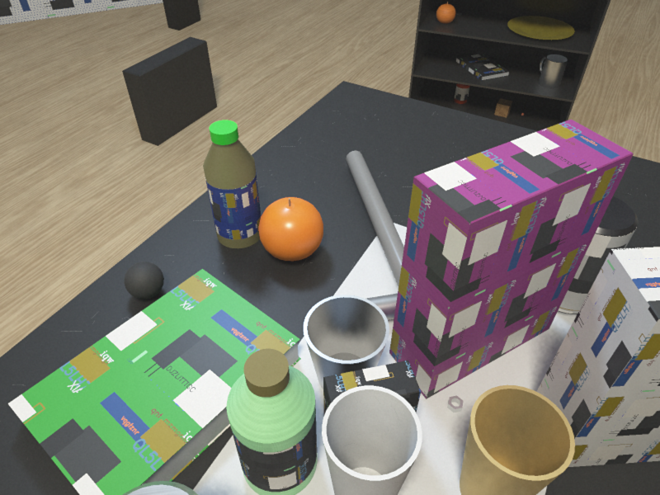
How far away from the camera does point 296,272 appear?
1.977 ft

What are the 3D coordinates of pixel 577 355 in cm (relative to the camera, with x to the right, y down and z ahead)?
(18.8, 8.2, 38.8)

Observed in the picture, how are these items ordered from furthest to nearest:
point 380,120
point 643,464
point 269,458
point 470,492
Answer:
point 380,120 > point 643,464 > point 470,492 > point 269,458

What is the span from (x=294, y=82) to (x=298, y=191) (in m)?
1.797

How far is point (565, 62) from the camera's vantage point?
6.131ft

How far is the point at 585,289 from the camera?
0.526 meters

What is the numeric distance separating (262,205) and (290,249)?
0.464 feet

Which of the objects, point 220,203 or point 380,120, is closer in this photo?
point 220,203

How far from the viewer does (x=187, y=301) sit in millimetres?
526

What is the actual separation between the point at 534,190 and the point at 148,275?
0.394 meters

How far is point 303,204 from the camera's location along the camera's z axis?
0.587m

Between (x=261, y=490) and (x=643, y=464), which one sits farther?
(x=643, y=464)

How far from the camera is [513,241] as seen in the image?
378 mm

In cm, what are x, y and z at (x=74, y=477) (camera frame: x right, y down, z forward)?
(-19.8, 17.8, 39.7)

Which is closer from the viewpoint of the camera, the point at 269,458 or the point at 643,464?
the point at 269,458

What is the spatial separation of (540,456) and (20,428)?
0.444m

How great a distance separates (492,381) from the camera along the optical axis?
0.497m

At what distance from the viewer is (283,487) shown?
402mm

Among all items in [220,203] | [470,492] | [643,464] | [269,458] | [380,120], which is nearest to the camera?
[269,458]

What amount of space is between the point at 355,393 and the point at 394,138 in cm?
54.0

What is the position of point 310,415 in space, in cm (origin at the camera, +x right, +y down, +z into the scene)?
(-1.4, 11.9, 36.3)

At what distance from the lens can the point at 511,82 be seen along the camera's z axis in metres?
1.972

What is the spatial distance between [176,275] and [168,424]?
0.688ft
